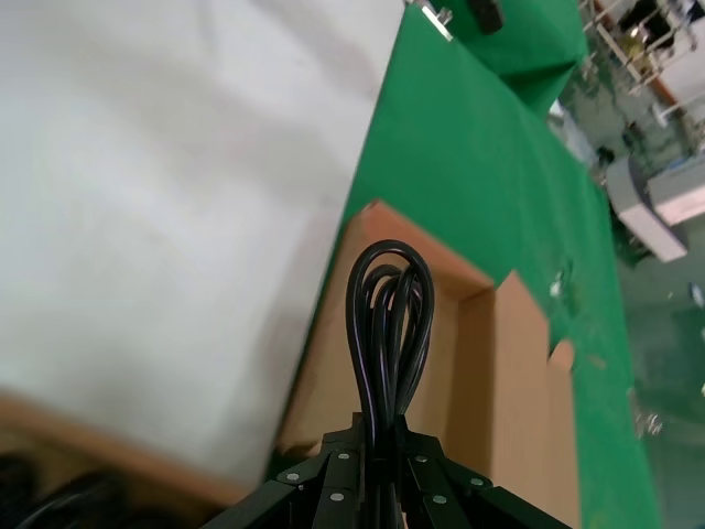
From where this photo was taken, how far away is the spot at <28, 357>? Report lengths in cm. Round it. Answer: ~25 centimeters
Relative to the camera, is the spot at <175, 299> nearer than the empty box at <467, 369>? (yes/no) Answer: yes
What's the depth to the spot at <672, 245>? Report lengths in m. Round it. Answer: ~2.83 meters
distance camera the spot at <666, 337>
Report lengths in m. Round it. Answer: ~2.82 meters
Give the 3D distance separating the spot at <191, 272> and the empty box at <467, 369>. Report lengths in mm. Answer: ~294 millimeters
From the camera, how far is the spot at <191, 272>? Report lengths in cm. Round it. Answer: ~33 centimeters
